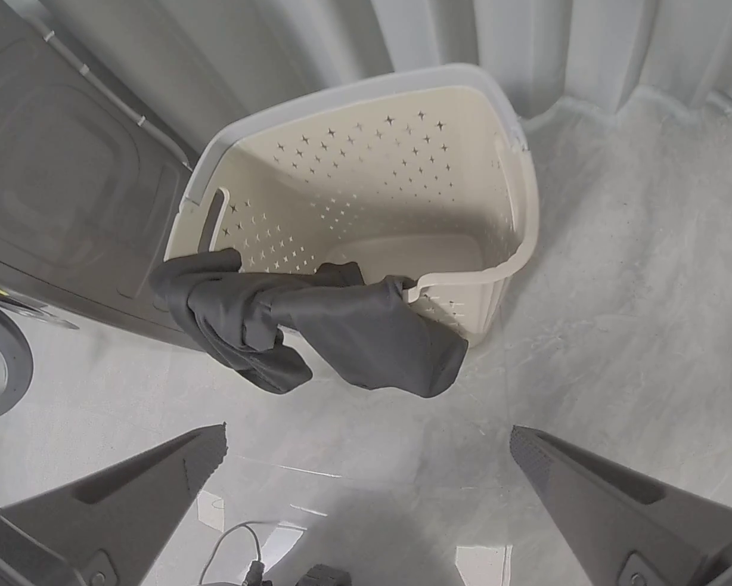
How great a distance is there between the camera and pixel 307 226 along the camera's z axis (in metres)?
0.57

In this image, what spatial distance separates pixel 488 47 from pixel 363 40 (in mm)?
260

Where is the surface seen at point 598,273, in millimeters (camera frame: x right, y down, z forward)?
(419, -30, 479)

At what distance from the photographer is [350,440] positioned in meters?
0.53

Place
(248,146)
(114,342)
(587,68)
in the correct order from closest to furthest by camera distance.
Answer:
(248,146), (587,68), (114,342)

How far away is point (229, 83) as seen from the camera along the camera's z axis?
0.52 metres

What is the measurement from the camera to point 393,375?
336mm

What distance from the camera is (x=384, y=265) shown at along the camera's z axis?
0.61 meters

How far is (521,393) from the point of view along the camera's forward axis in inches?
18.30

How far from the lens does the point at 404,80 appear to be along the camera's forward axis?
0.991 feet

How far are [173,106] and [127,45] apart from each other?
17.7 centimetres

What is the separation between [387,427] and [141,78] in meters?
0.87

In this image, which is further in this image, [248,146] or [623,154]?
[623,154]

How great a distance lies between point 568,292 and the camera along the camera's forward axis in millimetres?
489

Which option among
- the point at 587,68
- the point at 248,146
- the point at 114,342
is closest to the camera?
the point at 248,146

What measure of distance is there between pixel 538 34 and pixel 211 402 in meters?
1.02

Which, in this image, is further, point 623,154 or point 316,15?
point 623,154

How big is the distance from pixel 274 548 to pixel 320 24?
987 mm

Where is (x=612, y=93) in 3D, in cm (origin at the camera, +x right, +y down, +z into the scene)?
(56.0, -43.9, 49.9)

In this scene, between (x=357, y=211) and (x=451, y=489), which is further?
(x=357, y=211)

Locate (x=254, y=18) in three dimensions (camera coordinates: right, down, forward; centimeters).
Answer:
(-21.7, -53.7, 45.0)

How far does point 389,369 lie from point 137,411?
82.4cm

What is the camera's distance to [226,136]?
1.228ft
